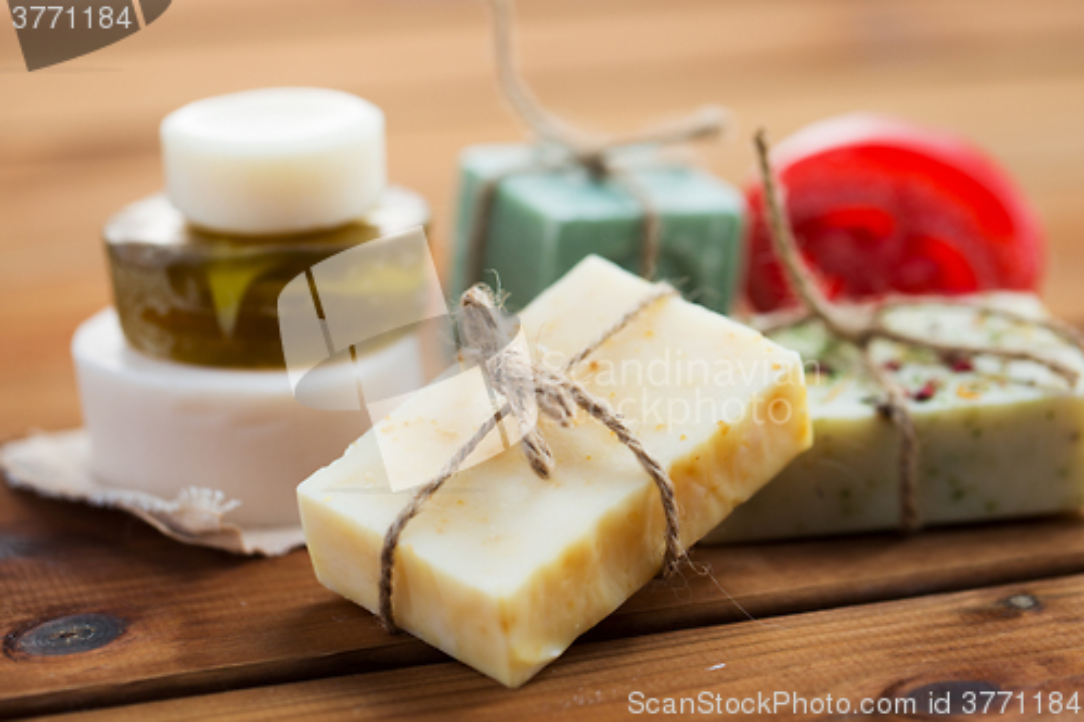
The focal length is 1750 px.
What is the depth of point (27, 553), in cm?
33.9
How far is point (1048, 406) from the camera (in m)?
0.337
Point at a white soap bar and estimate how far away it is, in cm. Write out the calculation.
Pixel: (597, 491)
Opposite edges: (354, 599), (792, 352)
Size in pixels = sqrt((792 - 354)**2 + (599 - 352)**2) = 503 px
True size ~ 8.8 cm
Depth = focal length * true size / size in pixels = 1750 * 8.8 / 503 = 30.6 cm
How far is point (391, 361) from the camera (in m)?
0.350
